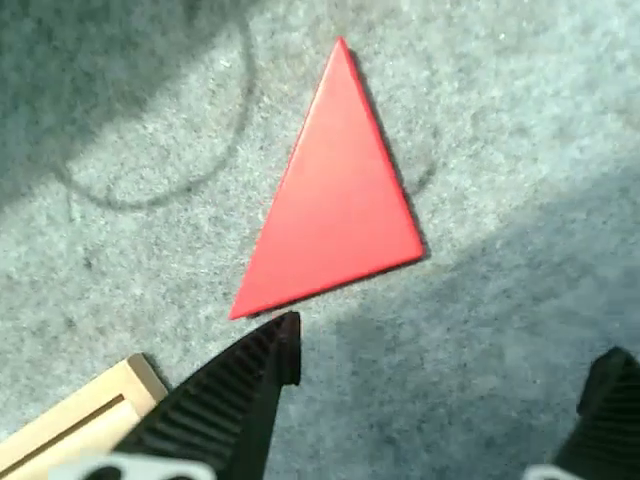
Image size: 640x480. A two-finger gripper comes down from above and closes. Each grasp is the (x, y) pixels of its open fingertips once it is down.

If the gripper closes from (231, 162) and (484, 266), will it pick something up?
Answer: Yes

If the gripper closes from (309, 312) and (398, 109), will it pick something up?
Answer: No

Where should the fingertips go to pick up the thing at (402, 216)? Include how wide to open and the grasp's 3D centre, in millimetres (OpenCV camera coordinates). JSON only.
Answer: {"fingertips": [[253, 172], [456, 262]], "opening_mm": 72, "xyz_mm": [6, -8, 145]}

